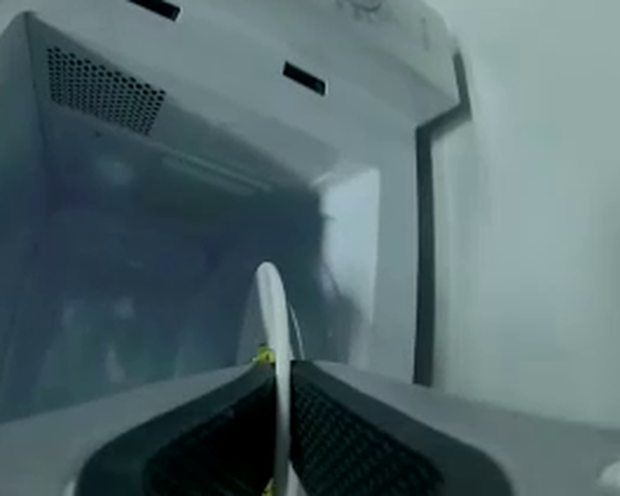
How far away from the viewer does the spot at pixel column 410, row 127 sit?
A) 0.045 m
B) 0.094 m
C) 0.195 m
C
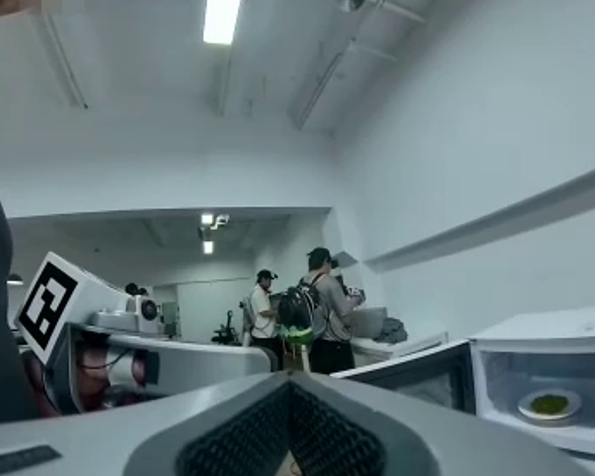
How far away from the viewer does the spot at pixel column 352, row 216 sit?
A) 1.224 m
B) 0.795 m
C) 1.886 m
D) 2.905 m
D
